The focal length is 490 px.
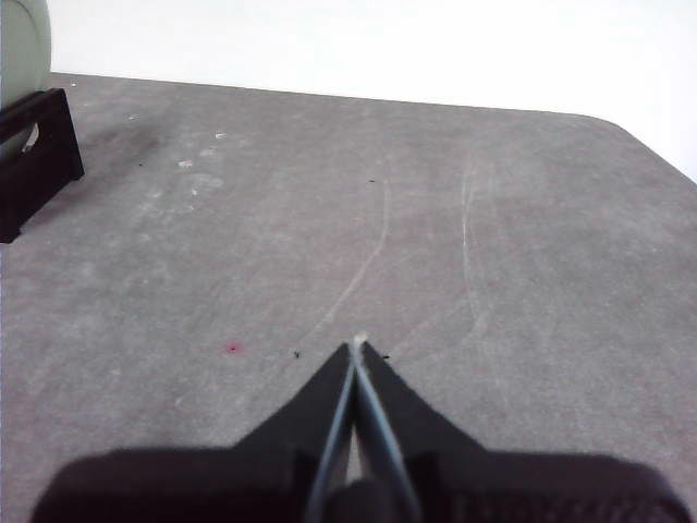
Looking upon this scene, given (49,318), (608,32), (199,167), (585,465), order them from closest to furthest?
(585,465) → (49,318) → (199,167) → (608,32)

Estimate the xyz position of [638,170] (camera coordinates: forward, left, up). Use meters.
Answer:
(0.580, -0.330, 0.105)

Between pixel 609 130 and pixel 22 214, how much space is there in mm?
710

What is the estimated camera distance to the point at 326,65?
27.12 inches

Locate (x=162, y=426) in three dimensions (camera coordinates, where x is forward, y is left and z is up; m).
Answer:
(0.241, 0.095, -0.081)

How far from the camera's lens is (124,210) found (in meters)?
0.40

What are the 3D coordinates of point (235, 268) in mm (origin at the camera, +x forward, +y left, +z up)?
(351, 87, -6)

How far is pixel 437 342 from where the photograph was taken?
307mm

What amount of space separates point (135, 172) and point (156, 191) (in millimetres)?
45

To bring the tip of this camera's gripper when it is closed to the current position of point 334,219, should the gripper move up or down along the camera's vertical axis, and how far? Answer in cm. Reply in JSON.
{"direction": "up", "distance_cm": 6.1}

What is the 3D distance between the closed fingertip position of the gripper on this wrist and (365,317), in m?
0.19

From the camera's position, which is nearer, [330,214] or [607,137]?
[330,214]

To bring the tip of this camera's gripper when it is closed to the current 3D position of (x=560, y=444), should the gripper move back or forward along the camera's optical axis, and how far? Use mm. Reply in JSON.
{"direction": "forward", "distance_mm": 120}

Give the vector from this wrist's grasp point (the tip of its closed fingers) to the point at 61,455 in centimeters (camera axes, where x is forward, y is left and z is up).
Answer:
(8.9, 13.4, -6.3)

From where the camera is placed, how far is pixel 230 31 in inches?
26.08

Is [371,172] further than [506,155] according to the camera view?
No

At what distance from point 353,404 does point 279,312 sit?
21.0cm

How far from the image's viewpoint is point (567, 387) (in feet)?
0.94

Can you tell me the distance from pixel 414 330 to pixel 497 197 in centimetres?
22.5

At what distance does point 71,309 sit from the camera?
0.985 feet

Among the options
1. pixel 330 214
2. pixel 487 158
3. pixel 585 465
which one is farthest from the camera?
pixel 487 158

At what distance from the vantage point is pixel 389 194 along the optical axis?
47.1 cm

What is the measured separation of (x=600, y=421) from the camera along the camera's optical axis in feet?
0.88

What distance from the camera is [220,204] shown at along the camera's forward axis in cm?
42.4

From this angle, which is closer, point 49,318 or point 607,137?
point 49,318

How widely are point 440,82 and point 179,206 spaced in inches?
17.53

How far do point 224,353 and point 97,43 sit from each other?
1.938 feet
